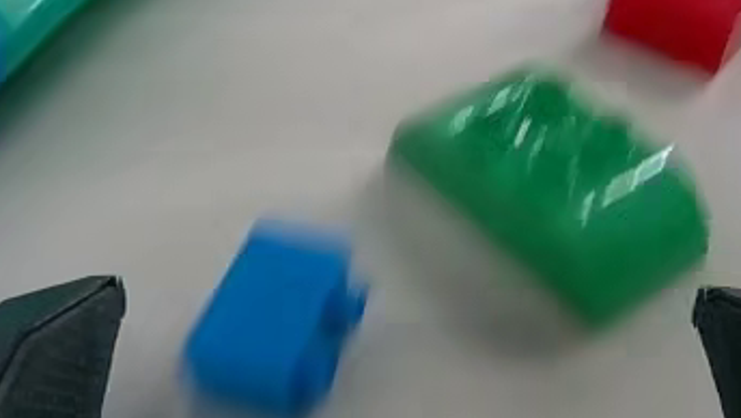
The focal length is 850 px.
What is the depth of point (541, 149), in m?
0.170
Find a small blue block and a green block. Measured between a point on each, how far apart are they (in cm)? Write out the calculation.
Small blue block: pixel (261, 350), depth ≈ 14.1 cm
Green block: pixel (589, 201), depth ≈ 16.0 cm
Gap across the image ≈ 6.5 cm
Depth gap = 16.0 − 14.1 = 1.9 cm
Total distance = √(gap across the image² + depth gap²) = √(6.5² + 1.9²) = 6.8 cm
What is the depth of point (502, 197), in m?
0.166
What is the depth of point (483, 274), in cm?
16.8
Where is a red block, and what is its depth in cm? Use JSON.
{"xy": [683, 11], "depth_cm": 20.8}
